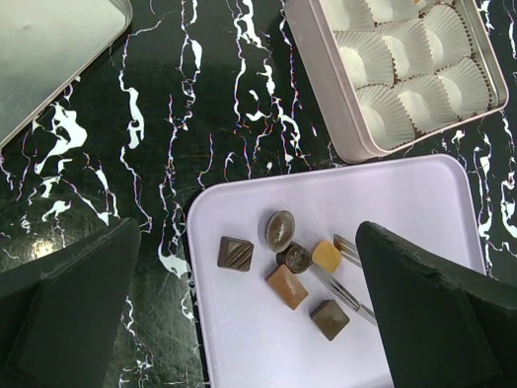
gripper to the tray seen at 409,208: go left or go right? right
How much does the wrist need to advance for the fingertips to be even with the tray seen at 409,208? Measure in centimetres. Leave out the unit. 15.6
